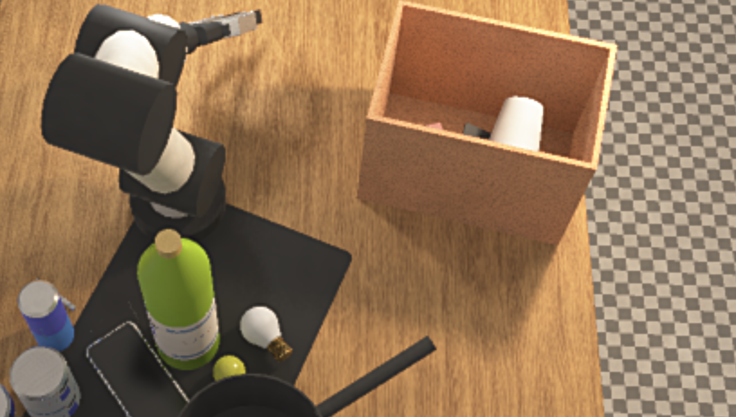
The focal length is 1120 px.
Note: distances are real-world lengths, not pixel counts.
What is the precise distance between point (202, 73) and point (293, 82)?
0.143m

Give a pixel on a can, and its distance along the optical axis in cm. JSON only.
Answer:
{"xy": [44, 385], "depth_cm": 138.9}

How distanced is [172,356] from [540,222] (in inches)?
21.60

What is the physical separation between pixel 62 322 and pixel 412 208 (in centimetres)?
53.1

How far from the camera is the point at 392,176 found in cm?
159.3

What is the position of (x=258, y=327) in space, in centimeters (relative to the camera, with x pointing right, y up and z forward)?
(-14.7, -16.1, 151.2)

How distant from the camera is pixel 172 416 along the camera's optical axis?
1487 millimetres

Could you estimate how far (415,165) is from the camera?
1.554 metres

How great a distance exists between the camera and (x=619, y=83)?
273.7cm

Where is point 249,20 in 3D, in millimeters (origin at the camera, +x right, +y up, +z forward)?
(-172, 273, 1633)

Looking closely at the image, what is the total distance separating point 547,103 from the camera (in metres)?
1.696

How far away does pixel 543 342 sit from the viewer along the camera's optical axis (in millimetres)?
1586

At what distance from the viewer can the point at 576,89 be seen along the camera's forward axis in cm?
165.1

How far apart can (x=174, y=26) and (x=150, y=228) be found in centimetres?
29.1

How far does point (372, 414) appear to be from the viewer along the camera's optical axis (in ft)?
4.982
